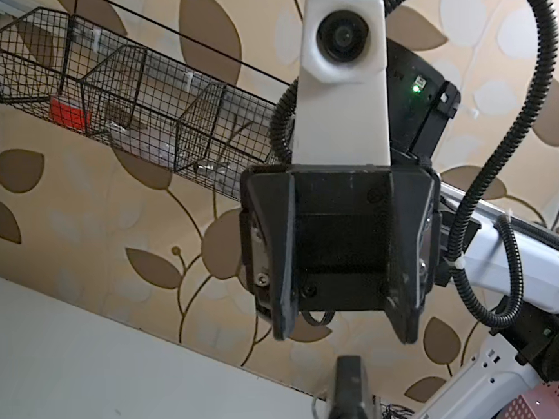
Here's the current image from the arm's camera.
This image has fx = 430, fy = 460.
[request] How far off is the spot at pixel (212,222) from the spot at pixel (338,407) in millimeters? Number only.
[reply] 714
[request] How far apart, point to point, are the spot at pixel (87,334) and the spot at pixel (290,55) in millimeters? Number only.
[reply] 531
[request] How far away does the spot at pixel (87,334) sit from the point where this was shot in millimeters? Number only.
[reply] 749
[request] Estimate how far the spot at pixel (333,110) lies from the spot at pixel (407,377) in the physical scene. Answer in millimeters. Number only.
[reply] 725
